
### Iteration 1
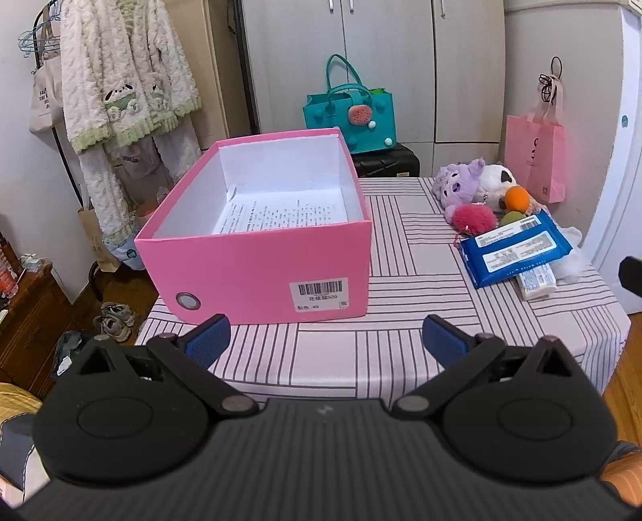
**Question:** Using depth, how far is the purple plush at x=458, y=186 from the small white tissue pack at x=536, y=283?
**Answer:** Somewhere around 19.5cm.

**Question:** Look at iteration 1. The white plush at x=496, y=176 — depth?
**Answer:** Its depth is about 38.8cm.


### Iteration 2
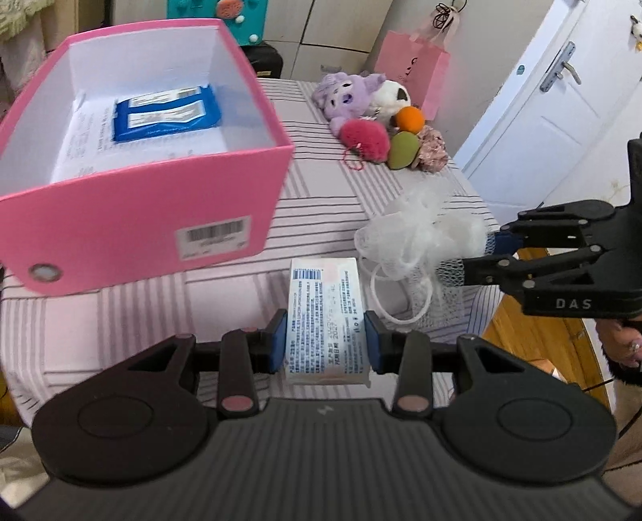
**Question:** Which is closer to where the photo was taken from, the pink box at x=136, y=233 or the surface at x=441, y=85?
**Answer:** It looks like the pink box at x=136, y=233 is nearer.

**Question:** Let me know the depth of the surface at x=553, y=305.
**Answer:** Close to 12.0cm.

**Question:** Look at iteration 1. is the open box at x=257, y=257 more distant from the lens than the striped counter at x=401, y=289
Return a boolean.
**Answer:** false

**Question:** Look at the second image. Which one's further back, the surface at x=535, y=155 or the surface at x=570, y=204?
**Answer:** I think the surface at x=535, y=155.

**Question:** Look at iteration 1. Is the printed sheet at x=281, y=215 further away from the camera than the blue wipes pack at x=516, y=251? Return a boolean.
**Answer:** true

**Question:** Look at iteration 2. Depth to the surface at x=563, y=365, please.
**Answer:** Estimated at 110.6cm.

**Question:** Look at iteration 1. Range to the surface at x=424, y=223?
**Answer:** 41.5cm.

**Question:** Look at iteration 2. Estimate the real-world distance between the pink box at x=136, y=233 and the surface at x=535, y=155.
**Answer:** I'd say 135.6cm.

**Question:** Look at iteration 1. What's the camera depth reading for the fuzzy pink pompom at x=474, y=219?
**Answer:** About 36.1cm.

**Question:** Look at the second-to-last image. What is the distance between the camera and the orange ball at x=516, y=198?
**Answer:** Approximately 35.4cm.

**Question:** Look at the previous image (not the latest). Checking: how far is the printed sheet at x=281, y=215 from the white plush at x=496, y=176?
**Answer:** 33.4cm

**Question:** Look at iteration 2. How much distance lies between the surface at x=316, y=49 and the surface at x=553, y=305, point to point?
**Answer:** 124.4cm or so.

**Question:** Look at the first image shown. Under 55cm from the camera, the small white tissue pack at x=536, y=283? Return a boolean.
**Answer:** true

